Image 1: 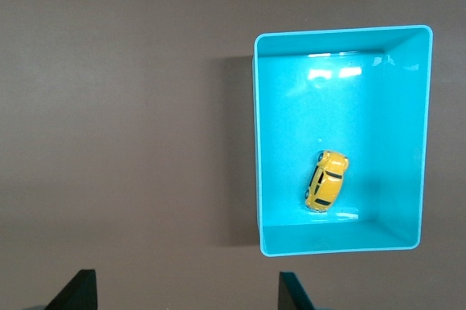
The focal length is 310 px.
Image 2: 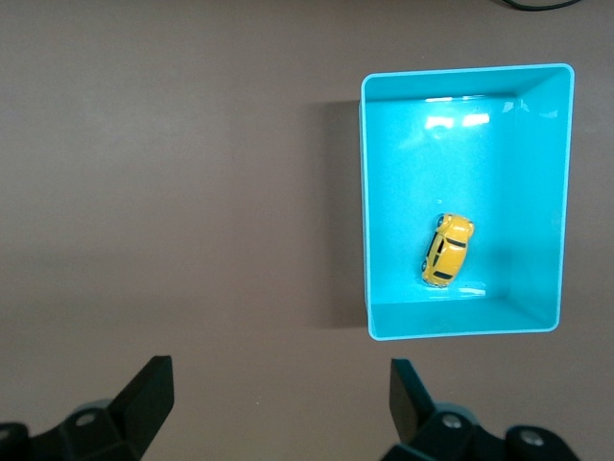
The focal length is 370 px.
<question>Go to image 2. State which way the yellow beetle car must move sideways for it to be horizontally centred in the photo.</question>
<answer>Left.</answer>
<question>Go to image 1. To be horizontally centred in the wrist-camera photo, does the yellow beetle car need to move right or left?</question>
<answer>Left.</answer>
